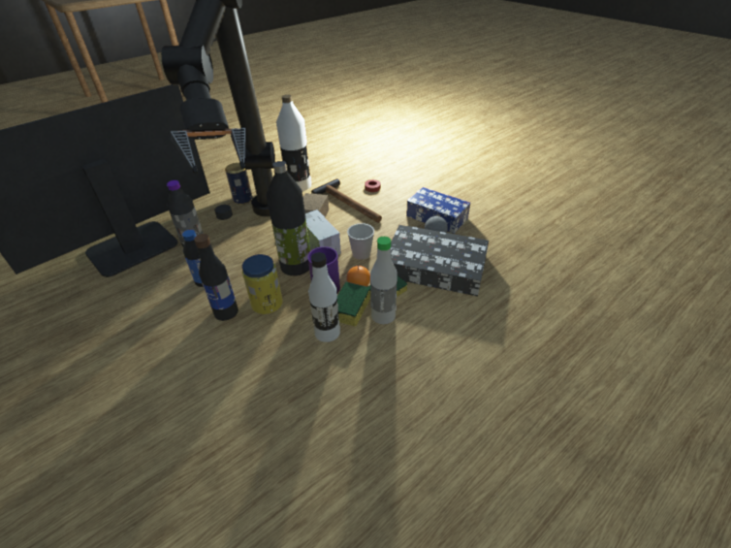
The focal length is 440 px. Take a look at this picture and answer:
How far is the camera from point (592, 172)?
1.58 meters

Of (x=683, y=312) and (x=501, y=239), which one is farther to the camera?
(x=501, y=239)

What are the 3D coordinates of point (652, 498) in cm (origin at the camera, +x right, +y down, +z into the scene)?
(49.2, 38.3, 75.2)

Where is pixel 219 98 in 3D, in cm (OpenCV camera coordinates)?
(-72.9, -87.7, 219.8)

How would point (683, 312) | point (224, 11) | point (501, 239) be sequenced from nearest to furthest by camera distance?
1. point (224, 11)
2. point (683, 312)
3. point (501, 239)

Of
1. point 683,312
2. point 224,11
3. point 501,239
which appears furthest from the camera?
point 501,239

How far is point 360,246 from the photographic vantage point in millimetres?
1201

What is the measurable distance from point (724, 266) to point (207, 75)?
4.629ft

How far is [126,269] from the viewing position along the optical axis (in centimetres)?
122.6

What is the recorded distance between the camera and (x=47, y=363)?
99.5 cm

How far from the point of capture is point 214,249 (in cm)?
128.9

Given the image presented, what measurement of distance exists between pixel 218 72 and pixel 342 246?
70.70 inches

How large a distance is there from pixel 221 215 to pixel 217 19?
0.58 m

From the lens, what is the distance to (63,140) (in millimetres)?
1046

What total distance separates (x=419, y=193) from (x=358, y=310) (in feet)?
1.71

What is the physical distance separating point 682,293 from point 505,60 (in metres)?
1.95

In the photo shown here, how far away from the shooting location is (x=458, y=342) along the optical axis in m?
1.01

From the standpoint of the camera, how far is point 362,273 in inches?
43.89

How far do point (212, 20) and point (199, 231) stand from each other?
55.4 cm

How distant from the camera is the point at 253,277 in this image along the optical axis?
100.9cm

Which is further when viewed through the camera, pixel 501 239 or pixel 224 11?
pixel 501 239

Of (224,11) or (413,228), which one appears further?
(413,228)

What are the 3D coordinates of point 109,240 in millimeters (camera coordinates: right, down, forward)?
(-765, -101, 1318)
